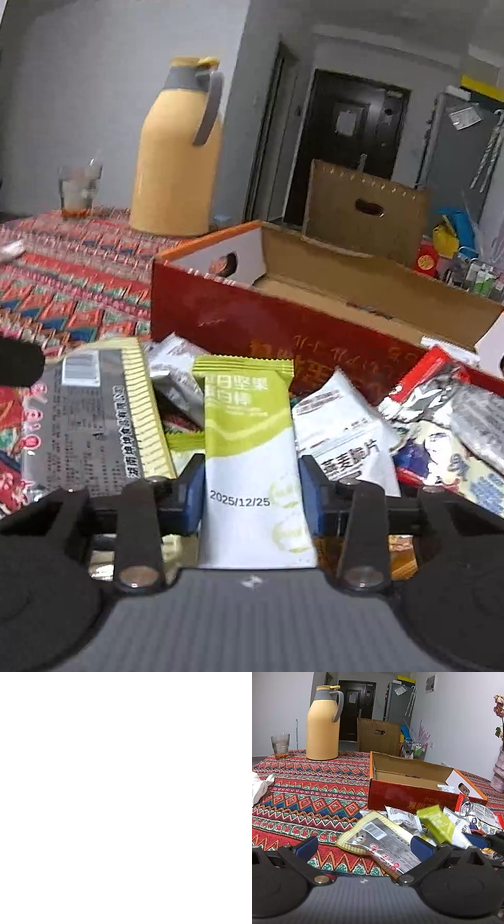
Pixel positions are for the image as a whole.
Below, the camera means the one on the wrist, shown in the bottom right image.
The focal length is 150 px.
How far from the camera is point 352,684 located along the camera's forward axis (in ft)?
11.422

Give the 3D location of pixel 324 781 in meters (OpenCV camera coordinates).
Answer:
(-0.149, -0.047, 0.386)

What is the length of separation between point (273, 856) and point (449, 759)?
169.3 centimetres

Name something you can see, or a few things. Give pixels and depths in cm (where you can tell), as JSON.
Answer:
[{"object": "yellow thermos jug", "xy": [323, 726], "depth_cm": 46.4}, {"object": "small white packet", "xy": [446, 788]}, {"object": "brown carton", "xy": [378, 736], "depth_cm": 113.5}, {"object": "drinking glass", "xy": [280, 745]}, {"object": "red box", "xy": [405, 796], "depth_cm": 29.5}]

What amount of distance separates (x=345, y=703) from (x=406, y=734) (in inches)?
106.90

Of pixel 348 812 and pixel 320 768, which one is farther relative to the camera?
pixel 320 768

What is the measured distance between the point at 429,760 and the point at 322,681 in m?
2.747

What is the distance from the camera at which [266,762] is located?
462mm

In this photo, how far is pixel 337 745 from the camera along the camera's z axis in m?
0.560

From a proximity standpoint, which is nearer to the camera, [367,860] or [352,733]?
[367,860]

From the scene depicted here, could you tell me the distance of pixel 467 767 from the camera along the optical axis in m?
1.136

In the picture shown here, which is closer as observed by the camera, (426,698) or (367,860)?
(367,860)

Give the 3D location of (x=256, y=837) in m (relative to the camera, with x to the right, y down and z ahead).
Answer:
(-0.211, 0.069, 0.180)

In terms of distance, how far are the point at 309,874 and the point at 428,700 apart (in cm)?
256.0

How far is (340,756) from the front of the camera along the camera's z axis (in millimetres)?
600

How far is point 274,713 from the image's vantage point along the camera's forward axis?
75.19 inches

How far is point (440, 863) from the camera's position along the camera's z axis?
0.075 metres

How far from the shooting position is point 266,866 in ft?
0.173
